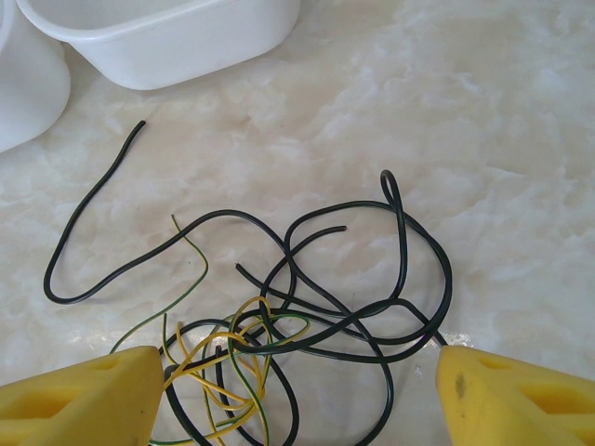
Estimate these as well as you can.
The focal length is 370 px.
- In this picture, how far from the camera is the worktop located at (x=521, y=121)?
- 8.7 inches.
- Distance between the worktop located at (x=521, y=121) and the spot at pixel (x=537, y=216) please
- 2.4 inches.
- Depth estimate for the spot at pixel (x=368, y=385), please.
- 7.5 inches.
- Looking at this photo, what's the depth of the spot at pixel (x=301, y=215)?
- 8.5 inches.
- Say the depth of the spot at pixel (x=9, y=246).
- 8.9 inches.
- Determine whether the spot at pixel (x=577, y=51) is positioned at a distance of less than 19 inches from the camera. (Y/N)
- Y.
